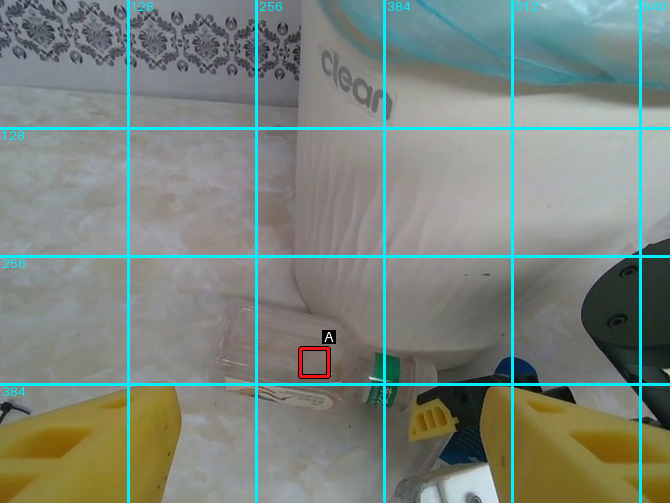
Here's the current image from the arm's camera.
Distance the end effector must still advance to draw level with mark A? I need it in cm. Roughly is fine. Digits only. 17
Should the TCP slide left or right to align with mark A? left
